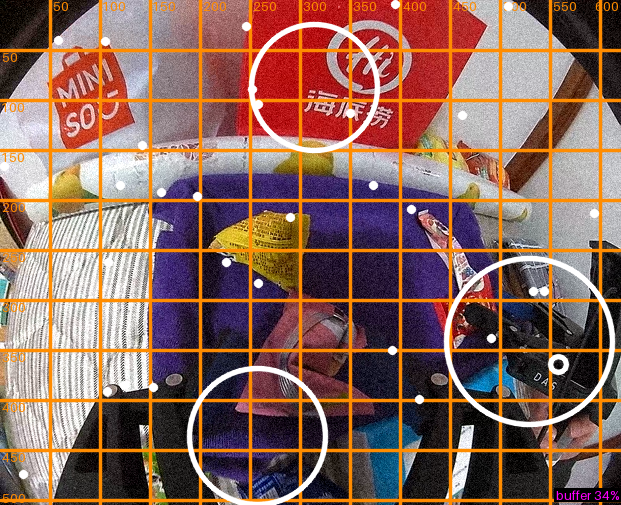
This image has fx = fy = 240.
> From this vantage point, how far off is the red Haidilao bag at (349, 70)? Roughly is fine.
6 inches
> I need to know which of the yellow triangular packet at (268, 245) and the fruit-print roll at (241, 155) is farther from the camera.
the fruit-print roll
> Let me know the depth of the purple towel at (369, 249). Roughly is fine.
9 inches
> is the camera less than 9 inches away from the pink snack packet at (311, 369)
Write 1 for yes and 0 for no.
1
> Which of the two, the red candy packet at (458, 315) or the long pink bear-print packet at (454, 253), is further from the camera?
the long pink bear-print packet
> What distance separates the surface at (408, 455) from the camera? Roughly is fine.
4 inches
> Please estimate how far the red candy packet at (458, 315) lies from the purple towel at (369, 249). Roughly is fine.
5 inches
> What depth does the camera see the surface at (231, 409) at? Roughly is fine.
5 inches
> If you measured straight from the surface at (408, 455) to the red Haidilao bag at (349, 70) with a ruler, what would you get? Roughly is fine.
12 inches
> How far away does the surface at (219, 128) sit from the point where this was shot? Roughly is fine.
9 inches
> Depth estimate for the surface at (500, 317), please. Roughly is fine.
5 inches
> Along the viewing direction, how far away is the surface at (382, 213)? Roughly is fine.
10 inches
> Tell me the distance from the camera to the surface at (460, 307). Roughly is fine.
8 inches
